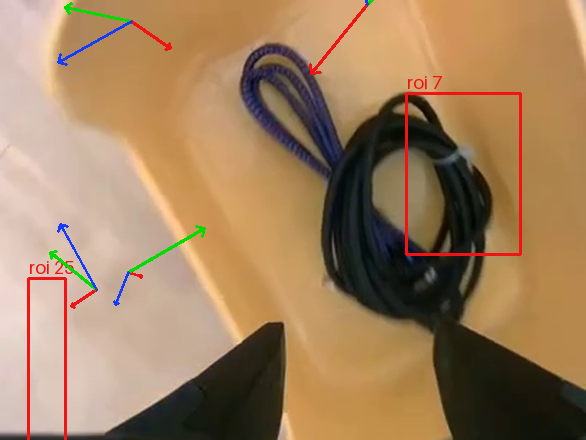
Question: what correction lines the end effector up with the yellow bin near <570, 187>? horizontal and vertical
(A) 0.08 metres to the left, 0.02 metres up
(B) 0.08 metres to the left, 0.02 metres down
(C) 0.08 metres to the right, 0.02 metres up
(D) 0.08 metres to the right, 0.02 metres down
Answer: (C)

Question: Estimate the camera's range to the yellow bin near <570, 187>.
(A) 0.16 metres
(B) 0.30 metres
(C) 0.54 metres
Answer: (A)

